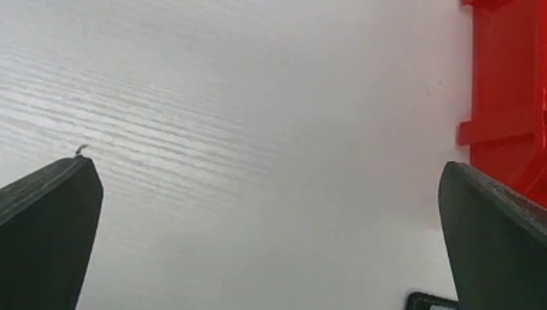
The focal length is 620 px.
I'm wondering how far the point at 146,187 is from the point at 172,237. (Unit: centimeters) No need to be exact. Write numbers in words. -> three centimetres
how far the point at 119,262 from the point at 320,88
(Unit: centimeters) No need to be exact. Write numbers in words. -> fourteen centimetres
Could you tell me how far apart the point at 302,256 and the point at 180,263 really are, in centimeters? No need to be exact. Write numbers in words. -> seven centimetres
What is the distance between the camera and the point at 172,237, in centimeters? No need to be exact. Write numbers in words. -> thirty-two centimetres
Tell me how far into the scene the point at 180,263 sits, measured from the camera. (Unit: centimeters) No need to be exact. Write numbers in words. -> thirty-two centimetres
